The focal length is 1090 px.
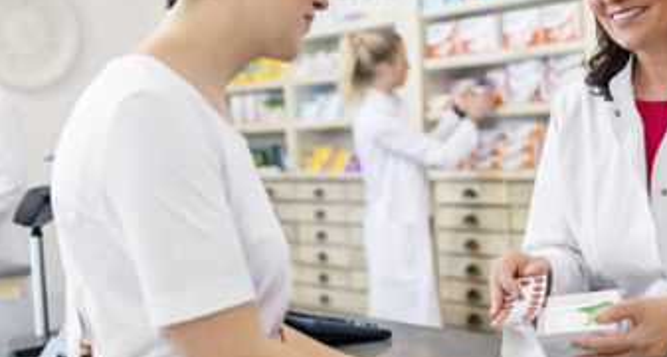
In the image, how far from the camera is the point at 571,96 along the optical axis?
2.13 m

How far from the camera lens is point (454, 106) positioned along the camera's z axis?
17.7ft

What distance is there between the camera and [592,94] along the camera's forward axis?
2096mm

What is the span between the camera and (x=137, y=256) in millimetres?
1142

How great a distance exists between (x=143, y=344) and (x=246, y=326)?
13 cm

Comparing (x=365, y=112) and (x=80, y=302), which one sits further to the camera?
(x=365, y=112)

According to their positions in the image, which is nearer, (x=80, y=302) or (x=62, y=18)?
(x=80, y=302)

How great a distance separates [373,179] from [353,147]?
107 cm

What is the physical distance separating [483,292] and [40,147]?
10.4 feet

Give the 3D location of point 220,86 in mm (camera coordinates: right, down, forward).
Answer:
(-134, -110, 1293)

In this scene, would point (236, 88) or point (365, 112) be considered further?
point (236, 88)

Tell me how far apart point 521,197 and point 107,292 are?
13.5ft

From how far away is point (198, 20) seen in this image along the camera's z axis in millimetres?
1269

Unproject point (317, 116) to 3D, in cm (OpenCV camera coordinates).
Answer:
(-9, -37, 642)

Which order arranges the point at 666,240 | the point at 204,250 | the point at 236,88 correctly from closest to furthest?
the point at 204,250, the point at 666,240, the point at 236,88

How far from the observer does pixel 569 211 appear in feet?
6.92

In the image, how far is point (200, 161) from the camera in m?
1.15

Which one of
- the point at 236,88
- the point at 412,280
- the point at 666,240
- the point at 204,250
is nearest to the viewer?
the point at 204,250

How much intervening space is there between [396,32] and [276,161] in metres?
1.53

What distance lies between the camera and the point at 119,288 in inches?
47.7

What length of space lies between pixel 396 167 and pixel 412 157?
0.12 meters

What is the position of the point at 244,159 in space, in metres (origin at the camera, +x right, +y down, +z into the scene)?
(-0.10, -0.02, 1.24)

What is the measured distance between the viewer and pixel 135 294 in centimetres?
121
